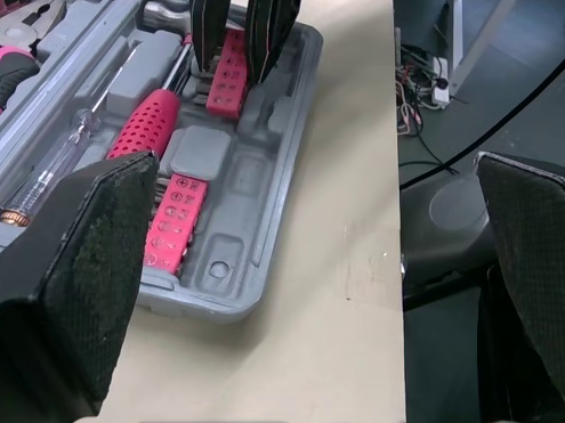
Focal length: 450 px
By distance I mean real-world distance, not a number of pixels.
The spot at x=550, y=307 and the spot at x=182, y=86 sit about 22 centimeters from each other.
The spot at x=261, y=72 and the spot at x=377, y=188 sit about 9 centimeters from each other.
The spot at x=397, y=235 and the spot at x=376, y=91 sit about 12 centimeters from each other.
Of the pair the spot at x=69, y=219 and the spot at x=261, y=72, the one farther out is the spot at x=261, y=72.
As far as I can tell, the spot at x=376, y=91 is 30 centimeters from the camera.
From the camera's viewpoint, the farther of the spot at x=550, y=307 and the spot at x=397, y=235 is the spot at x=397, y=235.
